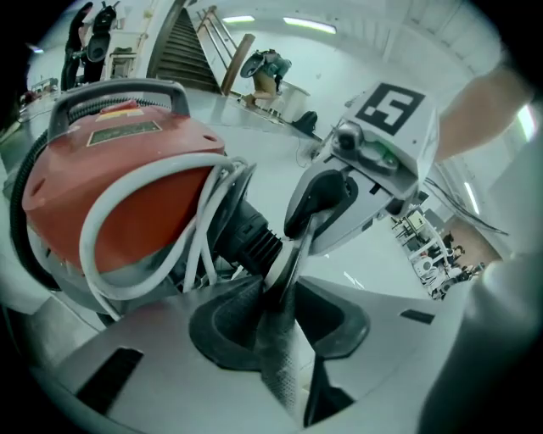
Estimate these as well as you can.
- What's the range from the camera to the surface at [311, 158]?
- About 2.228 metres.
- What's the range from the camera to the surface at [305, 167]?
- About 1.658 metres.
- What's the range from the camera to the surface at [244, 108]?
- About 1.281 metres.
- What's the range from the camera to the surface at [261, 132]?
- About 0.820 metres.
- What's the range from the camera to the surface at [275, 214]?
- About 0.774 metres.
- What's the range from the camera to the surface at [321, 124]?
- About 2.288 metres.
